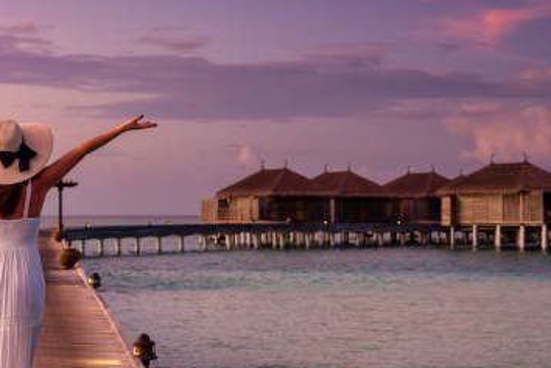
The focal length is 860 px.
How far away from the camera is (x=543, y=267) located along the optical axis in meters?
48.5

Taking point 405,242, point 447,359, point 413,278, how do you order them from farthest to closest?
point 405,242, point 413,278, point 447,359

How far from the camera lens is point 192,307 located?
27.4 metres

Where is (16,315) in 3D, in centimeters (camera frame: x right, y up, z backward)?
(-161, -82, -522)

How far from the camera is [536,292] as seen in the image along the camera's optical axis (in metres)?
34.2

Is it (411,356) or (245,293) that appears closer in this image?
(411,356)

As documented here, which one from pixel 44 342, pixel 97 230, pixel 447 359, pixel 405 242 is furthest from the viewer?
pixel 405 242

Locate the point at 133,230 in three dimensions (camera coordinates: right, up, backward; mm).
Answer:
(-9467, -3045, -56583)

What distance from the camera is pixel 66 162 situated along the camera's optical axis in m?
5.38

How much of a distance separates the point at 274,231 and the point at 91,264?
16.5 meters

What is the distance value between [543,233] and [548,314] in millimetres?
34206

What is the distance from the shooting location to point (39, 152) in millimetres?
5357

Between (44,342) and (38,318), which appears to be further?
(44,342)

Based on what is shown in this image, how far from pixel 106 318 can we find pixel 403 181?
62269 millimetres

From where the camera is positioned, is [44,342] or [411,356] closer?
[44,342]

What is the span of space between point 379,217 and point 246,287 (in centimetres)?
3823

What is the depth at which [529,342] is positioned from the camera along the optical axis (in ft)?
68.9

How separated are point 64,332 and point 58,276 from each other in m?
11.9

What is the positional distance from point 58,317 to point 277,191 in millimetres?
50269

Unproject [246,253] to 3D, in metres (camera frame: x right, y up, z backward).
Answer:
(-2.17, -5.22, -64.69)

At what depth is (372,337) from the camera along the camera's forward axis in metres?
21.3

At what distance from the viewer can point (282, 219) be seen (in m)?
68.4

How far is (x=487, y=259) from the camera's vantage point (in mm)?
55728
